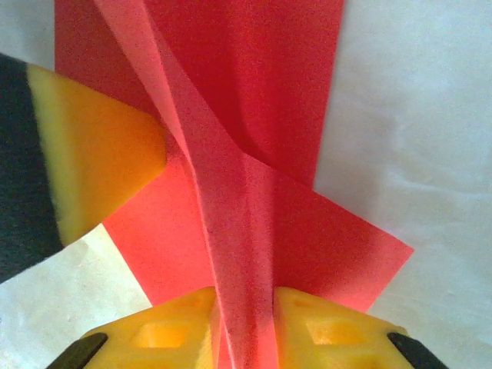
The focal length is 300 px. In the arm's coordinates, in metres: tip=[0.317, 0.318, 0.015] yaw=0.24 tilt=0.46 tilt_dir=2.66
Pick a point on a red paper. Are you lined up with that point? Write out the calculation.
Red paper: at (267, 232)
Spot straight below the gripper: (249, 300)
Offset right in the picture ~ 0.006 m
Offset up in the picture ~ 0.023 m
Picture right, in the arm's axes = (cos(yaw), sin(yaw)) = (cos(0.24), sin(0.24)) = (0.971, 0.238)
Picture up, in the arm's axes = (-sin(yaw), cos(yaw)) = (-0.238, 0.971)
Move = offset right * picture right + offset up * picture up = 0.006 * (0.971, 0.238) + 0.023 * (-0.238, 0.971) = (0.000, 0.024) m
New position = tip + move = (0.317, 0.318) + (0.000, 0.024) = (0.317, 0.342) m
Length of the move = sqrt(0.000**2 + 0.024**2) = 0.024 m
Lined up (within 0.02 m)? 0.024 >= 0.02, so no
